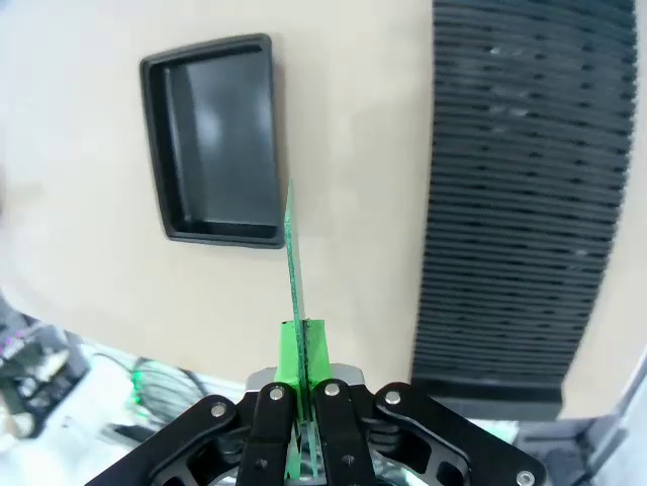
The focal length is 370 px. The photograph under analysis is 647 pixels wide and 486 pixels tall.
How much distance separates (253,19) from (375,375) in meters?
0.40

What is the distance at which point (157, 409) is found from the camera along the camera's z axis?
33.12 inches

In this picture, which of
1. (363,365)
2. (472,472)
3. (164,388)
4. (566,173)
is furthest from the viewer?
(164,388)

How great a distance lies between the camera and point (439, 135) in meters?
0.27

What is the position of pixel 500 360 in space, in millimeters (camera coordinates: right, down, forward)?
(182, 115, 337)

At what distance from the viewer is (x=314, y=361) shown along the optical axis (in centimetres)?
12.1

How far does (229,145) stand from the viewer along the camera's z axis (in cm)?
33.5

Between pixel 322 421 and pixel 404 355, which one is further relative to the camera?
pixel 404 355

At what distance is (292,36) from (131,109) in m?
0.20

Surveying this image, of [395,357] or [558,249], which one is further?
[395,357]

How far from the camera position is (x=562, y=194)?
258mm

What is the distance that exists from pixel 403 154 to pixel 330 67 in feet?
0.32

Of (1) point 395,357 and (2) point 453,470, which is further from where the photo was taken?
(1) point 395,357

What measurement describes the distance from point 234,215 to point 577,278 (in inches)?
13.50

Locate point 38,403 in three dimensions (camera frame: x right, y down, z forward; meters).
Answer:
(-2.471, 1.328, 2.279)

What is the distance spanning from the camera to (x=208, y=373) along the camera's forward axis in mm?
496

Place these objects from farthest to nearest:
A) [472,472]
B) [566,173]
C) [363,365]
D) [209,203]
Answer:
[363,365] > [209,203] > [566,173] > [472,472]

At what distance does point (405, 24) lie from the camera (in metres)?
0.25

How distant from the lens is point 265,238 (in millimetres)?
342

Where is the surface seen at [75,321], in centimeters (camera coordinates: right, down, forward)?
(-45.5, 13.1, 55.4)

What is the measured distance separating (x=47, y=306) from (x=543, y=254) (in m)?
0.80

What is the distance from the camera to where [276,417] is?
0.09 meters

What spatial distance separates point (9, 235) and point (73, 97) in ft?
1.21
